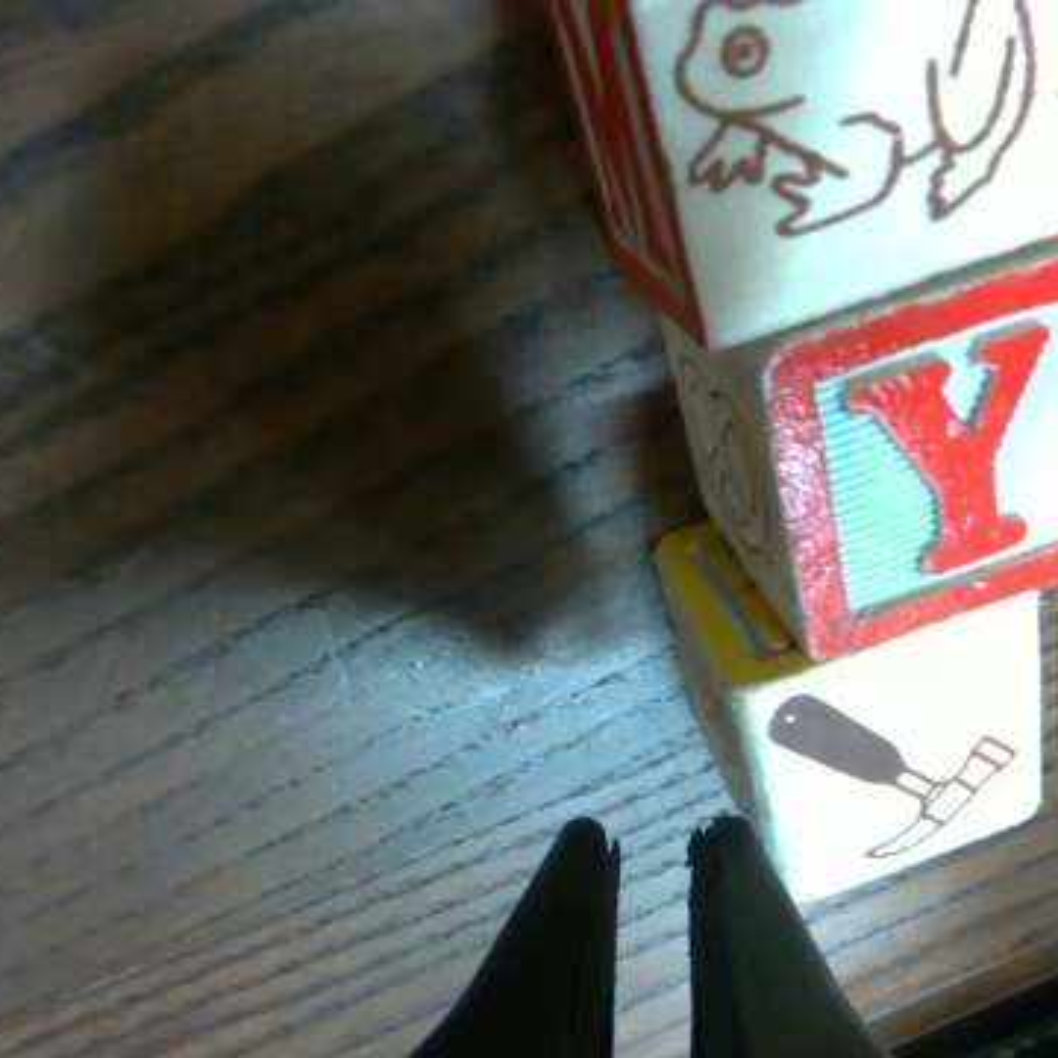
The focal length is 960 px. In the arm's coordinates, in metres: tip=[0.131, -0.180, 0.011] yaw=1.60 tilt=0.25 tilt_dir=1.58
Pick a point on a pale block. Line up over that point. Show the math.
Pale block: at (836, 142)
Where the gripper would land: (586, 718)
Error right in the picture ~ 0.011 m
Error up in the picture ~ 0.068 m
Picture right, in the arm's axes = (cos(yaw), sin(yaw)) = (cos(1.60), sin(1.60)) = (-0.029, 1.000)
Picture up, in the arm's axes = (-sin(yaw), cos(yaw)) = (-1.000, -0.029)
Move = error right * picture right + error up * picture up = 0.011 * (-0.029, 1.000) + 0.068 * (-1.000, -0.029) = (-0.068, 0.009) m
New position = tip + move = (0.131, -0.180) + (-0.068, 0.009) = (0.063, -0.171) m
Length of the move = sqrt((-0.068)**2 + 0.009**2) = 0.069 m
Lined up already (within 0.02 m)? 0.069 >= 0.02, so no
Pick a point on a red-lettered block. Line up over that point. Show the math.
Red-lettered block: at (903, 427)
Where the gripper would land: (586, 718)
Error right in the picture ~ 0.019 m
Error up in the picture ~ 0.047 m
Picture right, in the arm's axes = (cos(yaw), sin(yaw)) = (cos(1.60), sin(1.60)) = (-0.029, 1.000)
Picture up, in the arm's axes = (-sin(yaw), cos(yaw)) = (-1.000, -0.029)
Move = error right * picture right + error up * picture up = 0.019 * (-0.029, 1.000) + 0.047 * (-1.000, -0.029) = (-0.048, 0.018) m
New position = tip + move = (0.131, -0.180) + (-0.048, 0.018) = (0.083, -0.162) m
Length of the move = sqrt((-0.048)**2 + 0.018**2) = 0.051 m
Lined up already (within 0.02 m)? 0.051 >= 0.02, so no
